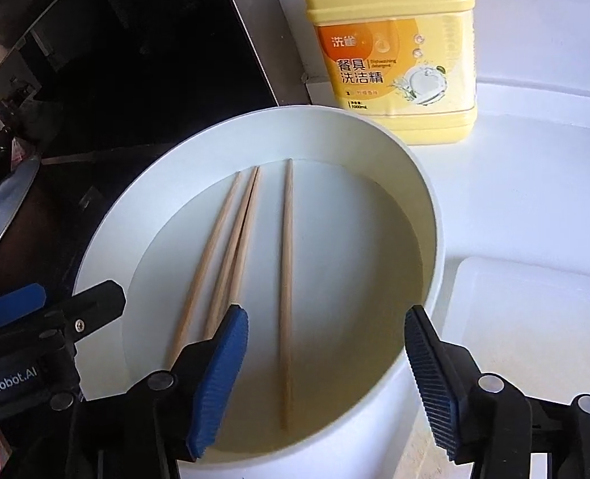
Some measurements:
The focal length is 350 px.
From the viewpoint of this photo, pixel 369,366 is 20.1 centimetres away.
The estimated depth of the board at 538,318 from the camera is 18.7 centimetres.
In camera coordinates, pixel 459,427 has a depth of 6.1 centimetres.
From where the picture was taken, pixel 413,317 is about 10.2 centimetres away.
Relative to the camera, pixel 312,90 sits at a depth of 40.4 centimetres.
